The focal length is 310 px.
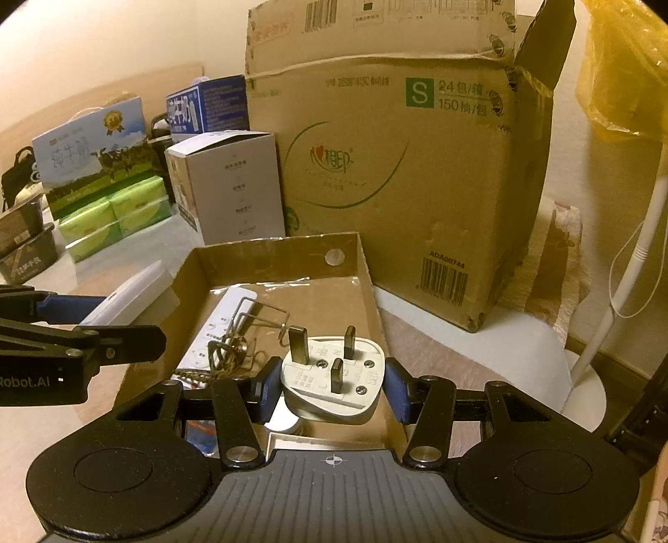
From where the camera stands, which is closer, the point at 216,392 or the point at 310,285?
the point at 216,392

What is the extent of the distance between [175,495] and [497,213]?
27.9 centimetres

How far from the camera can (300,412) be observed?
0.412 ft

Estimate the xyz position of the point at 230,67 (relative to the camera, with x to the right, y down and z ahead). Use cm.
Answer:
(-55.2, -120.1, 130.9)

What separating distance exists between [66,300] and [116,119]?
0.58m

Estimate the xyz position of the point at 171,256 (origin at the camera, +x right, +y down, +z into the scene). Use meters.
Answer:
(-0.277, -0.056, 0.485)

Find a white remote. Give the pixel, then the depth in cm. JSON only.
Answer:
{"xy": [221, 326], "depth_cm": 31.7}

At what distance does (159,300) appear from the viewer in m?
0.15

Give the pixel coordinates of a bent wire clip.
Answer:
[241, 351]

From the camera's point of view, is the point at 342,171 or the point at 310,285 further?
the point at 310,285

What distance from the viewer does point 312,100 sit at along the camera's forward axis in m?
0.32

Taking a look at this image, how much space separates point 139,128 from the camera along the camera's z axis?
52.6 centimetres

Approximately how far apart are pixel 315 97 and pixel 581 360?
85.9 cm

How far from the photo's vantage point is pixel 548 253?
1.428 feet

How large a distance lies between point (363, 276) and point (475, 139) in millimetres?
191

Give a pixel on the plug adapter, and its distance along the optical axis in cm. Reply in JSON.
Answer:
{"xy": [332, 378], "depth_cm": 11.8}

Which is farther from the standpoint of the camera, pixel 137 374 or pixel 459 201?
pixel 459 201

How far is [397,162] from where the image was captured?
284 mm

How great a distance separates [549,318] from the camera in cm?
32.1

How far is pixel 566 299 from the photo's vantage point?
1.129ft
